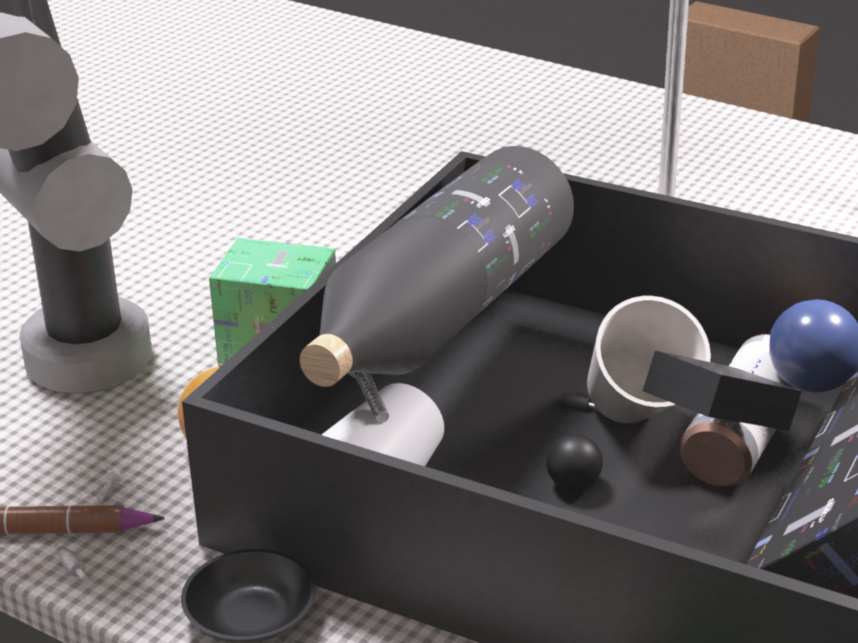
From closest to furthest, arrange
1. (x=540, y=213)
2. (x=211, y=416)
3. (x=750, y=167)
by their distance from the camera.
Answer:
(x=211, y=416) < (x=540, y=213) < (x=750, y=167)

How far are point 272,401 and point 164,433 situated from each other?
12.6cm

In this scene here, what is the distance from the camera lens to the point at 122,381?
1.291m

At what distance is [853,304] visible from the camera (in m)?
1.250

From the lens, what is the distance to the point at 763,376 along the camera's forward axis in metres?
1.194

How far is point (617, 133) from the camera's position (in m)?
1.658

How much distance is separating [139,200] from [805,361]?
682 millimetres

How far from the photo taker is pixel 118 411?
4.152 feet

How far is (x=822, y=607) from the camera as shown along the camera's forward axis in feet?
2.953

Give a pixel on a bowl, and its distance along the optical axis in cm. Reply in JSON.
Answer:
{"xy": [248, 595], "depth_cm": 108.1}

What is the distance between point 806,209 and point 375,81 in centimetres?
50.4

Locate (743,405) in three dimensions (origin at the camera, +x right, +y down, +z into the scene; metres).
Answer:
(0.205, 0.055, 1.078)

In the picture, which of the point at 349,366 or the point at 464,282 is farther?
the point at 464,282

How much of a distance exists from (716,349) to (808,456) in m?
0.205

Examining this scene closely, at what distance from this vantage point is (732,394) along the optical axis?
3.498 feet

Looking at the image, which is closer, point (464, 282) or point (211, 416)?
point (211, 416)

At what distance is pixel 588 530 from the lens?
95.4cm

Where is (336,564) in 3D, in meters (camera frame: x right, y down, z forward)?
(-0.060, 0.158, 1.073)

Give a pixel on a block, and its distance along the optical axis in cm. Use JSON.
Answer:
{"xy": [721, 391], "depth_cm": 105.8}
